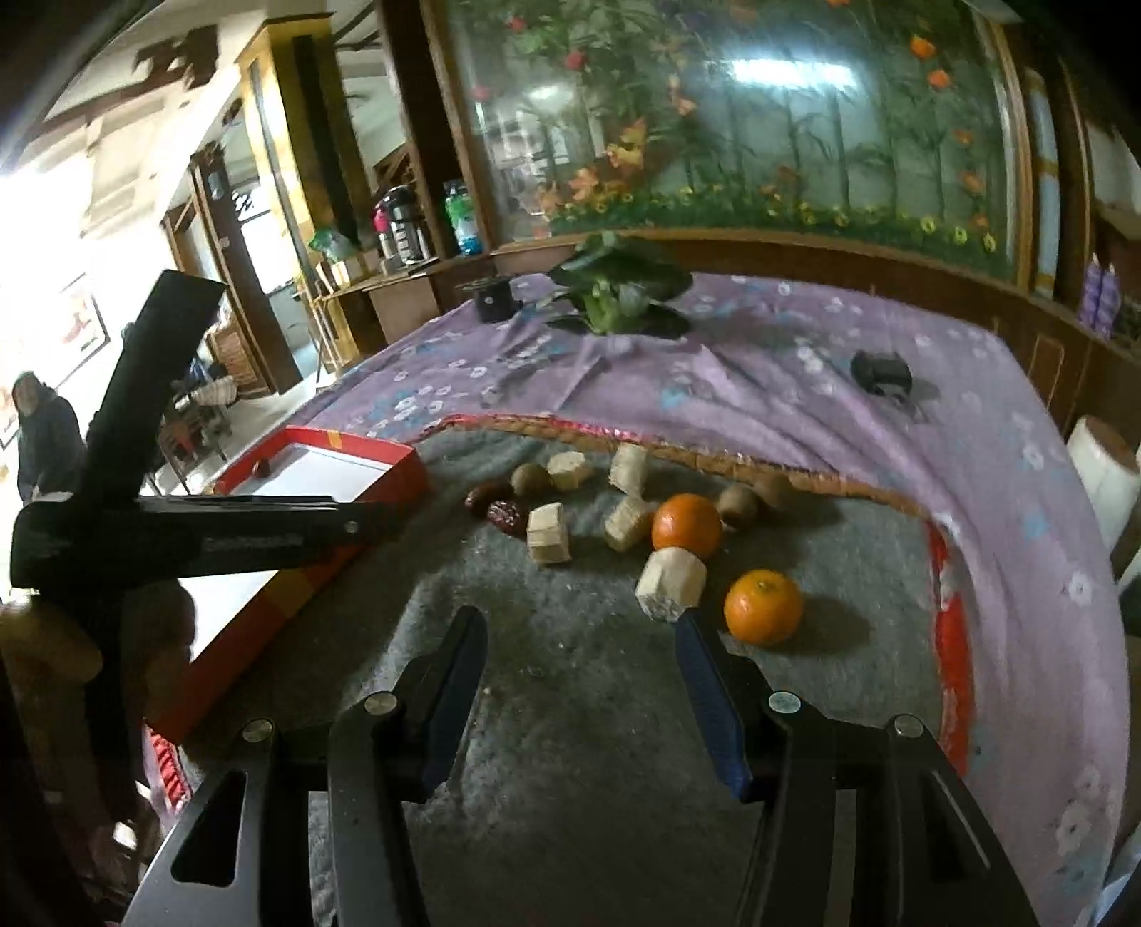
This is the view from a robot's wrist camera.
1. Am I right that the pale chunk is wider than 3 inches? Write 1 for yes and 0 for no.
0
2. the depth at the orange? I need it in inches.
Approx. 6.3 inches
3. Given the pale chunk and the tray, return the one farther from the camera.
The tray
